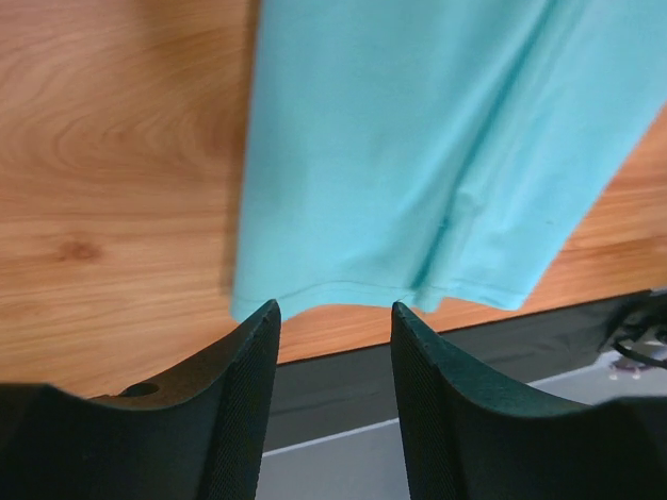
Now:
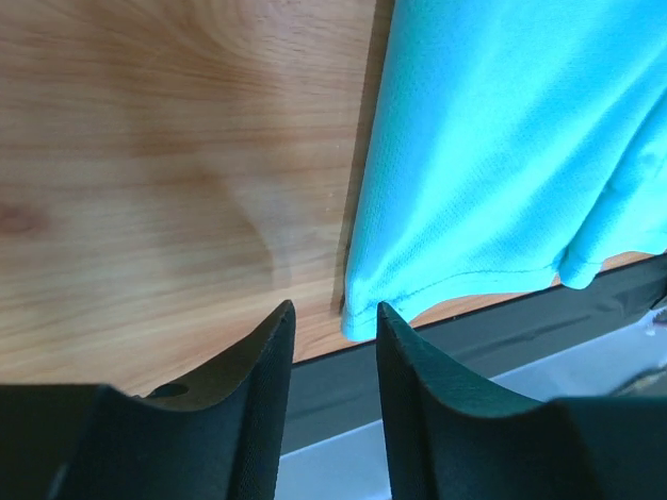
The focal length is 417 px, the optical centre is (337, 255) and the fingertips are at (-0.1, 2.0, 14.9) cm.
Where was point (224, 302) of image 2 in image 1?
[205, 312]
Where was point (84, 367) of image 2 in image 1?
[111, 350]
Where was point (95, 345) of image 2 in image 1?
[119, 335]
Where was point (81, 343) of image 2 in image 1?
[111, 332]
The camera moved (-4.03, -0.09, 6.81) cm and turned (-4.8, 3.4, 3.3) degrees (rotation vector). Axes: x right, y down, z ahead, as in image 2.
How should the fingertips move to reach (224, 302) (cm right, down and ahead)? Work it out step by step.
Same point in image 1: (205, 312)
Lens distortion: small
With the camera's turn undone = (205, 312) rotated by (4.8, -3.4, -3.3) degrees = (181, 286)
Parallax in x = 181 - 224 = -43 px
Pixels from centre = 181 - 337 = -156 px
Depth = (focal length * move right - pixels from centre * move ahead) / parallax = (417 * (-4.03) - (-156) * 6.81) / (-43) = (-1680.51 - (-1062.36)) / (-43) = -618.15 / (-43) = 14.4 cm
Right of the camera = (x - centre x) * depth / focal length = (224 - 337) * 14.4 / 417 = -3.9 cm
Down from the camera = (y - centre y) * depth / focal length = (302 - 255) * 14.4 / 417 = 1.6 cm
From the fingertips = (right, down, depth) - fingertips = (-3.9, 1.6, 14.4) - (-0.1, 2.0, 14.9) = (-3.8, -0.4, -0.5) cm
Between the fingers? maybe
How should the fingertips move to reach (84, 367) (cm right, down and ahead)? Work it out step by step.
Same point in image 1: (111, 350)
Lens distortion: small
With the camera's turn undone = (111, 350) rotated by (4.8, -3.4, -3.3) degrees = (87, 330)
Parallax in y = 330 - 367 = -37 px
Pixels from centre = 330 - 255 = 75 px
Depth = (focal length * move down - pixels from centre * move ahead) / parallax = (417 * (-0.09) - 75 * 6.81) / (-37) = (-37.53 - 510.75) / (-37) = -548.28 / (-37) = 14.8 cm
Right of the camera ≈ -9.1 cm
Down from the camera ≈ 4.1 cm
From the fingertips = (right, down, depth) - fingertips = (-9.1, 4.1, 14.8) - (-0.1, 2.0, 14.9) = (-9.0, 2.1, -0.1) cm
Between the fingers? no
